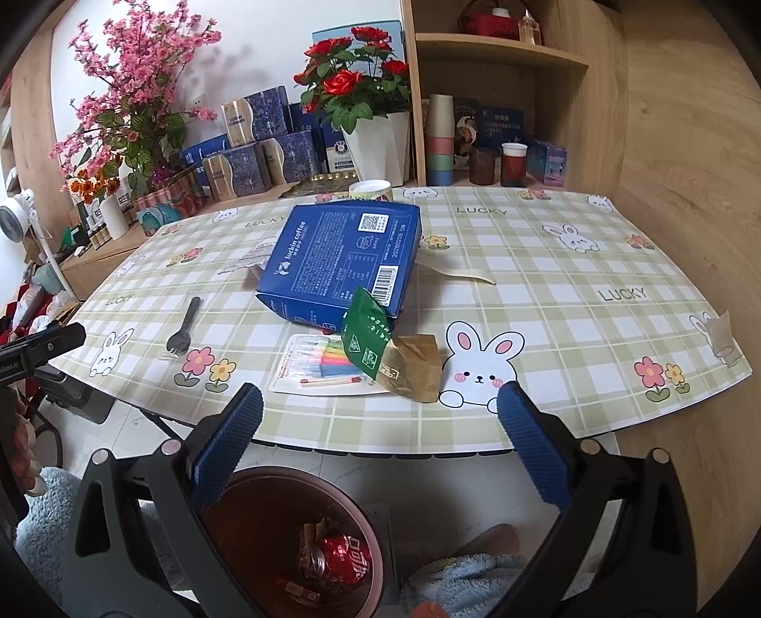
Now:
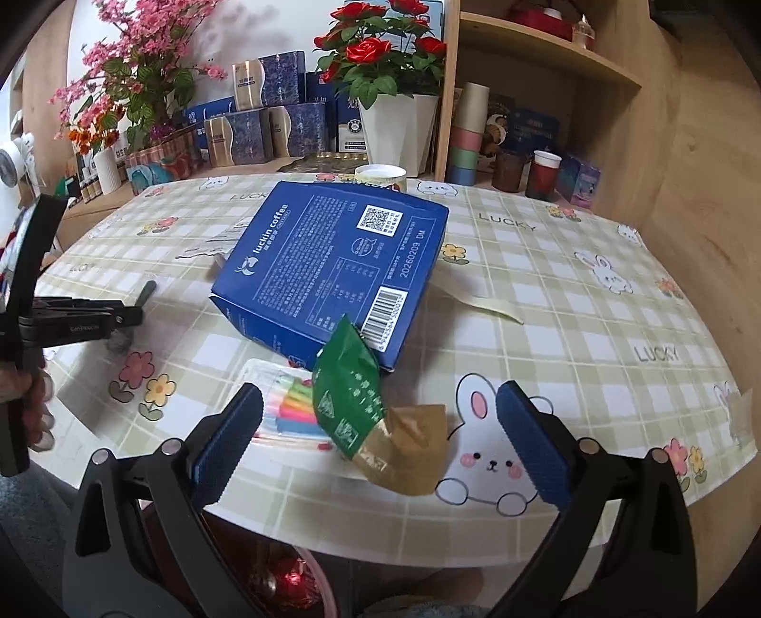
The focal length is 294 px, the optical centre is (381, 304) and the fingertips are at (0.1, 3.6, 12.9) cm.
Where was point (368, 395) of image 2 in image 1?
[380, 327]
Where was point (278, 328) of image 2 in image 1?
[314, 305]
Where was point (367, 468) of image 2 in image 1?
[386, 379]
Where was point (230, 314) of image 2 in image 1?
[274, 304]
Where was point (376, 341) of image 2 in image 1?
[382, 300]
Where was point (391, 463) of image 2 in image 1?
[402, 371]
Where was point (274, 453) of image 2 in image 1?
[321, 391]
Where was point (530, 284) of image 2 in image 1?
[501, 256]
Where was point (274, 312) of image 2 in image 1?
[308, 295]
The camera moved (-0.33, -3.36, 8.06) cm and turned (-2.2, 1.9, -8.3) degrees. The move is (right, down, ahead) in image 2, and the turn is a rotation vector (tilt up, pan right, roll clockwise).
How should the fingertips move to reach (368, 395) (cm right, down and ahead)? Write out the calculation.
Same point in image 1: (380, 327)
Lens distortion: small
With the camera's turn undone = (380, 327) rotated by (2.2, -1.9, 8.3) degrees = (368, 315)
Parallax in y = 315 − 395 = -80 px
Pixels from centre = 315 − 304 = 11 px
Depth = (focal length × move down − pixels from centre × move ahead) ÷ parallax = (294 × (-3.36) − 11 × 8.06) ÷ (-80) = (-987.84 − 88.66) ÷ (-80) = -1076.5 ÷ (-80) = 13.5 cm
Right of the camera = (x − centre x) × depth ÷ focal length = (368 − 381) × 13.5 ÷ 294 = -0.6 cm
Down from the camera = (y − centre y) × depth ÷ focal length = (395 − 304) × 13.5 ÷ 294 = 4.2 cm
From the fingertips = (right, down, depth) − fingertips = (-0.6, 4.2, 13.5) − (0.1, 3.6, 12.9) = (-0.7, 0.6, 0.6) cm
Between the fingers? yes
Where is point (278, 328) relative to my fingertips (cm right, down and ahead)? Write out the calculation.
Same point in image 1: (314, 305)
Lens distortion: small
With the camera's turn undone = (314, 305) rotated by (2.2, -1.9, 8.3) degrees = (305, 283)
Parallax in y = 283 − 328 = -45 px
Pixels from centre = 283 − 304 = -21 px
Depth = (focal length × move down − pixels from centre × move ahead) ÷ parallax = (294 × (-3.36) − (-21) × 8.06) ÷ (-45) = (-987.84 − (-169.26)) ÷ (-45) = -818.58 ÷ (-45) = 18.2 cm
Right of the camera ≈ -6.7 cm
Down from the camera ≈ 1.6 cm
From the fingertips = (right, down, depth) − fingertips = (-6.7, 1.6, 18.2) − (0.1, 3.6, 12.9) = (-6.8, -2.0, 5.3) cm
Between the fingers? no
